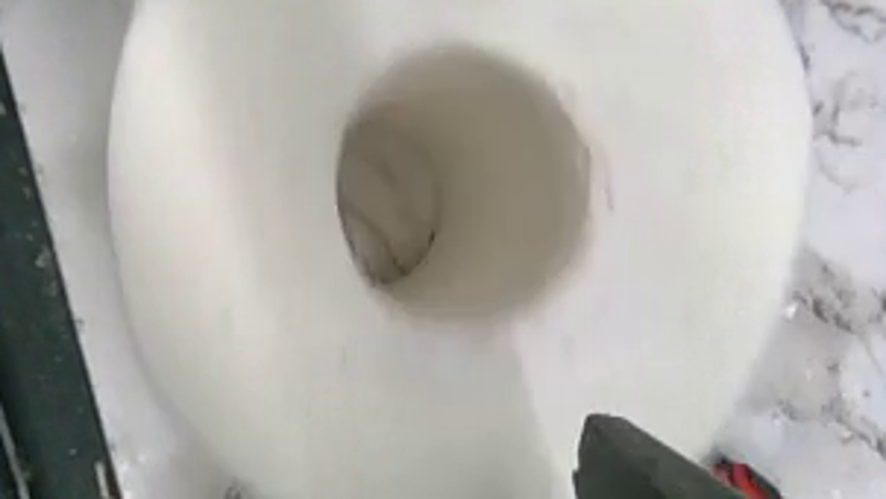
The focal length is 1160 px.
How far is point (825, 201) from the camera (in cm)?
29.2
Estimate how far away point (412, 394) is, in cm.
16.6
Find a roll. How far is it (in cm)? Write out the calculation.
Position in the image: (561, 227)
Edge pixels: (110, 184), (805, 184)
Span in pixels = 805 - 110 = 695 px
Physical span: about 10.2 cm
Distance = focal length * physical span / span in pixels = 1160 * 10.2 / 695 = 17.0 cm
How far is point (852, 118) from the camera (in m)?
0.292
